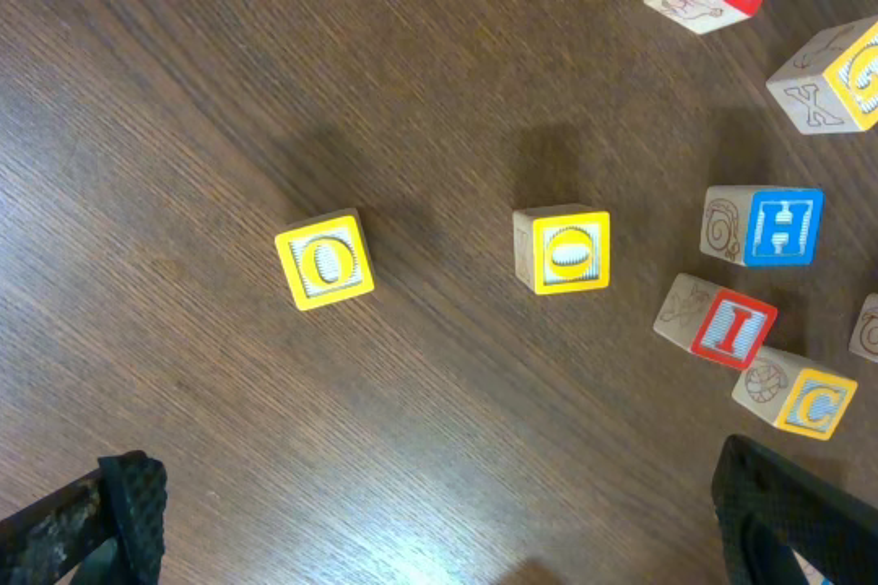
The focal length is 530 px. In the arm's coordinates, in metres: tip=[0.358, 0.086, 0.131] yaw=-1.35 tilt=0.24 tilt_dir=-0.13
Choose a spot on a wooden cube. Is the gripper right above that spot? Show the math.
Wooden cube: at (854, 72)
Spot straight below the gripper: (393, 295)
Gap right in the image: about 0.170 m
Gap up in the image: about 0.092 m
Image right, in the arm's axes = (cos(yaw), sin(yaw)) = (cos(-1.35), sin(-1.35)) = (0.219, -0.976)
Image up, in the arm's axes = (-sin(yaw), cos(yaw)) = (0.976, 0.219)
Move = gap right * image right + gap up * image up = 0.170 * (0.219, -0.976) + 0.092 * (0.976, 0.219) = (0.127, -0.146) m
Target = tip + move = (0.358, 0.086) + (0.127, -0.146) = (0.485, -0.060) m
Length of the move = sqrt(0.127^2 + (-0.146)^2) = 0.194 m
Lined up (within 0.02 m)? 0.194 >= 0.02, so no
